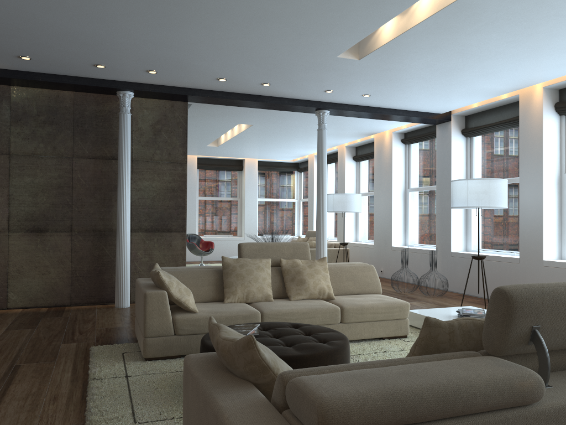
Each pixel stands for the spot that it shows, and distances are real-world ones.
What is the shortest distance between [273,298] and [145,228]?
2.83m

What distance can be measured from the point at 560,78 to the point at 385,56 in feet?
8.68

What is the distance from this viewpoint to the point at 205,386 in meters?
1.73

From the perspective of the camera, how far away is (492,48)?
5.14m

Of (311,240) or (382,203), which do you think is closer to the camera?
(382,203)

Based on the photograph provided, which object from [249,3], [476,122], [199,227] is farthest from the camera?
[199,227]

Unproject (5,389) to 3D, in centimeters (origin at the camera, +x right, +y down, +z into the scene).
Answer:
(-190, 122, 336)

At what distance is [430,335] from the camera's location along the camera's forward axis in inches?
72.5

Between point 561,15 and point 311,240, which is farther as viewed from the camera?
point 311,240

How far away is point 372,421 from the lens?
1339 mm

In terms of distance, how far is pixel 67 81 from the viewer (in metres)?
6.22

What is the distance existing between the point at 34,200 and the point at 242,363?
18.7ft

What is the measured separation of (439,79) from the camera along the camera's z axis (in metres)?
6.29

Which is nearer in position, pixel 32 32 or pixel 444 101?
pixel 32 32

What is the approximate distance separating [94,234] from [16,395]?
366cm

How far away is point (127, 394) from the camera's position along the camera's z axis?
10.6 ft

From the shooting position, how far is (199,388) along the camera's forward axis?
5.81 feet

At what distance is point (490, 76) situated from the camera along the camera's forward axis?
6131mm

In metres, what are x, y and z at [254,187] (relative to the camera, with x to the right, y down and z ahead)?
(-0.85, -0.73, 14.62)

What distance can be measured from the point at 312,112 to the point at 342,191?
452 centimetres

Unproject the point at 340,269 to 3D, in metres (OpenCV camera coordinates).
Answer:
(0.62, 0.62, 5.31)

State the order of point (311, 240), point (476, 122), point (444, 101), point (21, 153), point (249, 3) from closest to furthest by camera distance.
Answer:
point (249, 3), point (21, 153), point (444, 101), point (476, 122), point (311, 240)

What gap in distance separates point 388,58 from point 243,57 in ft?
5.32
